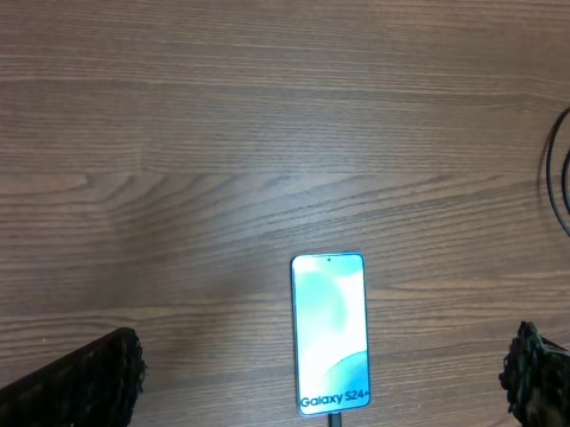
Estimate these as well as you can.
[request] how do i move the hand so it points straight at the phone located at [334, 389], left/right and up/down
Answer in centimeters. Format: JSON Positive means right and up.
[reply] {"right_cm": 0.3, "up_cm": -25.7}
